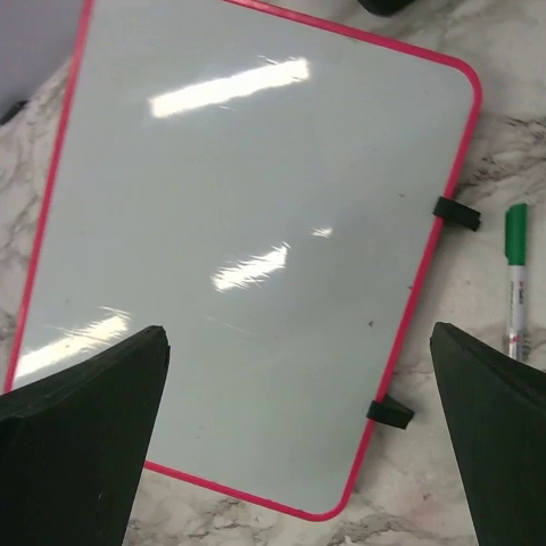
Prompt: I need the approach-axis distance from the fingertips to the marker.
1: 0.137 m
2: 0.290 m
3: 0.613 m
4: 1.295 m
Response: 1

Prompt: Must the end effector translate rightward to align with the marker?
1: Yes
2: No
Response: 1

